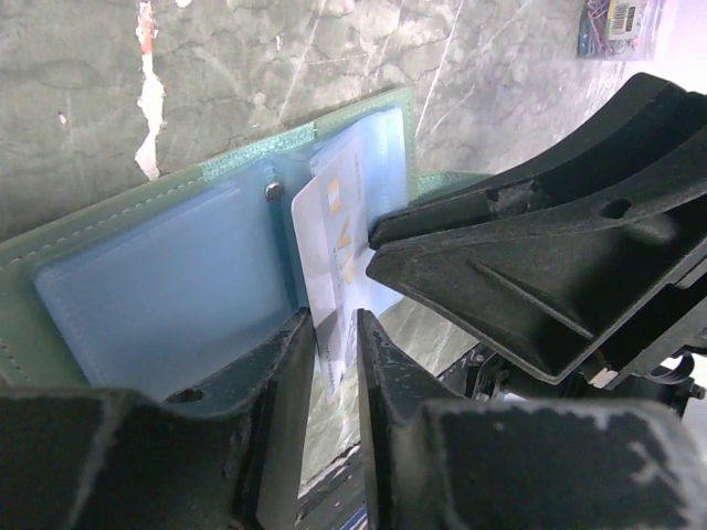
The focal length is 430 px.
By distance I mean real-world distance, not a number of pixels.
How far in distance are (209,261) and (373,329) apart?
0.167ft

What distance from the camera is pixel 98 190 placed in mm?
99

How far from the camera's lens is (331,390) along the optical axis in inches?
6.94

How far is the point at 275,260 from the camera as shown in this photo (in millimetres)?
145

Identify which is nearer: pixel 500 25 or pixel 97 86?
pixel 97 86

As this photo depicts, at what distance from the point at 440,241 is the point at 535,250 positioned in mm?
32

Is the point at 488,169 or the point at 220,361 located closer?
the point at 220,361

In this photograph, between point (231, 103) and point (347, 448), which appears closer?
point (231, 103)

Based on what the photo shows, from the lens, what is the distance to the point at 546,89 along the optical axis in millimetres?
318

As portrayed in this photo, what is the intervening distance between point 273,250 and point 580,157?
0.385 feet

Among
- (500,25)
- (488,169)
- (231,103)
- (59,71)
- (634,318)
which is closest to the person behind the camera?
(59,71)

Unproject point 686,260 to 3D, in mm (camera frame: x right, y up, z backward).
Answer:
(98, 2, -125)

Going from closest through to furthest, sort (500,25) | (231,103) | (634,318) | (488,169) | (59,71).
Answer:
(59,71) → (231,103) → (634,318) → (500,25) → (488,169)

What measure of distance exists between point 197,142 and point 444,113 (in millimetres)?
137

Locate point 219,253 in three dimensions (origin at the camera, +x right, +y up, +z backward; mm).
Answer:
(-39, 4, -126)

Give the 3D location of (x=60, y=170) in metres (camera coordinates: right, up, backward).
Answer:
(-0.063, 0.021, -0.092)

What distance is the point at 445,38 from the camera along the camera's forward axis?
193 millimetres

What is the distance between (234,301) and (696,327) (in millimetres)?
151

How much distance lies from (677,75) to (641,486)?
68.4 centimetres

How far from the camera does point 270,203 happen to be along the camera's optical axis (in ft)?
0.443

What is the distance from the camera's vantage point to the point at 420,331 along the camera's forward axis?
0.266 m

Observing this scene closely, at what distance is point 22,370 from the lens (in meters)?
0.096

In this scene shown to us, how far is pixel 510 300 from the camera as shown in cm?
15.6
